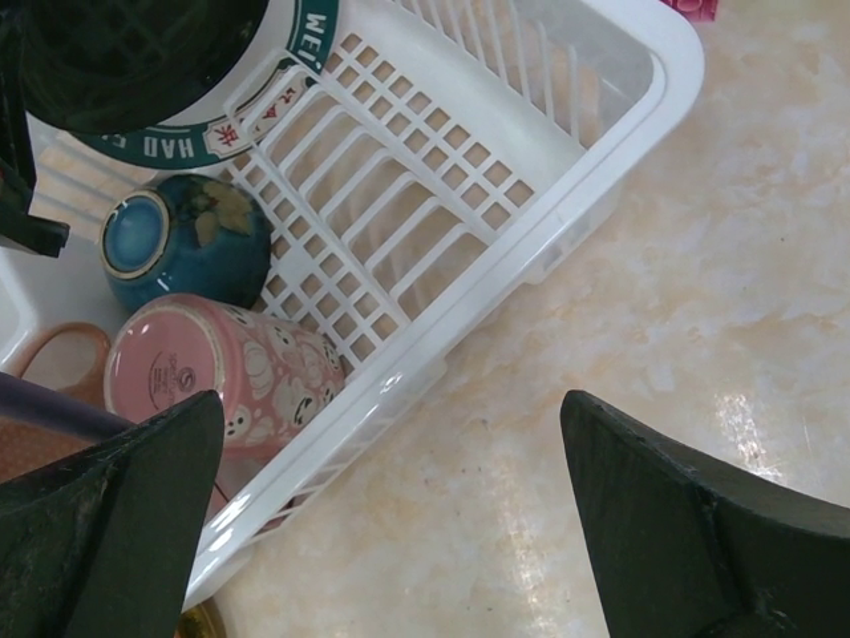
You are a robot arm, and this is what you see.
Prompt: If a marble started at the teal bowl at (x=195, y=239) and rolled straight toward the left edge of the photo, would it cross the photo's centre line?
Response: No.

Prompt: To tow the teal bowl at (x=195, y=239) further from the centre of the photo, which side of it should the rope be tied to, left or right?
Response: Left.

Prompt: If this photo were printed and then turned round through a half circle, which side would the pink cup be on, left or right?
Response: Right.

